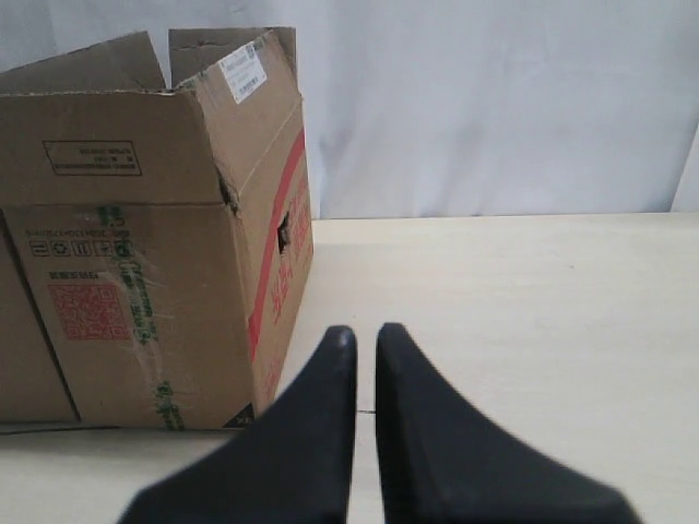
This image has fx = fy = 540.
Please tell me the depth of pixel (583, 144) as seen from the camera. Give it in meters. Its depth is about 0.635 meters.
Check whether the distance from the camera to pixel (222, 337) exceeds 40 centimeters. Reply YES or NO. NO
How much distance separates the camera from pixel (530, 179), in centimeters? Depth: 65.6 centimeters.
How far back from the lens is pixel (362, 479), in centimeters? The camera is 32.4 centimeters from pixel (362, 479).
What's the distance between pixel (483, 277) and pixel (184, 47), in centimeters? About 36.4 centimeters, straight-line.
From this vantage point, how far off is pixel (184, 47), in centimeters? Close to 51.4 centimeters.
